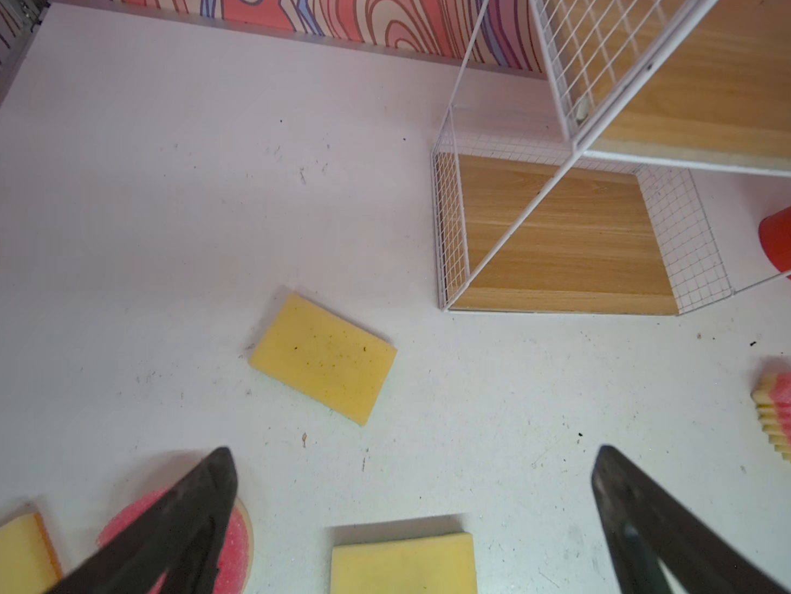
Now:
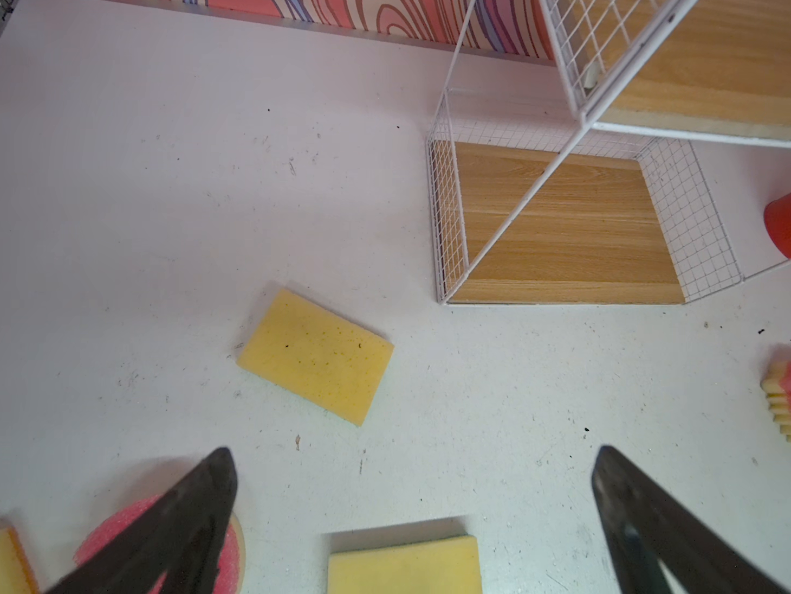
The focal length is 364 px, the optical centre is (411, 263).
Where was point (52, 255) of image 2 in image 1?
[76, 256]
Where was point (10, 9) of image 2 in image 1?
[38, 21]
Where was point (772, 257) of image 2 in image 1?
[764, 271]
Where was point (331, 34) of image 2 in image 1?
[342, 48]
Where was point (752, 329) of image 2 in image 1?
[744, 341]
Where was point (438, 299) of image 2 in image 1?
[439, 305]
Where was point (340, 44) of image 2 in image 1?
[350, 58]
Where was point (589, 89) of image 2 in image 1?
[580, 120]
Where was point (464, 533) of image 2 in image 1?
[460, 530]
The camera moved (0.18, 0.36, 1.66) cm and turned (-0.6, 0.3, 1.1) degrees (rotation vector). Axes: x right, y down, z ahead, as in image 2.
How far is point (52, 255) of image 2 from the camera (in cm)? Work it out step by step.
Same point in image 1: (76, 256)
Lens distortion: small
Without the rotation = (76, 256) rotated by (0.6, -0.3, -1.1) degrees = (72, 259)
Parallax in x = 72 - 52 = 20 px
Pixels from centre = 72 - 411 = -339 px
Depth = (focal length · move right - pixels from centre · move ahead) / parallax = (364 · 0.18 - (-339) · 1.66) / 20 = (65.52 - (-562.74)) / 20 = 628.26 / 20 = 31.4 cm
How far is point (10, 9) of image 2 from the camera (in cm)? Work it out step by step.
Same point in image 1: (38, 21)
Lens distortion: small, but non-square pixels can throw off triangulation
Estimated depth ≈ 40.9 cm
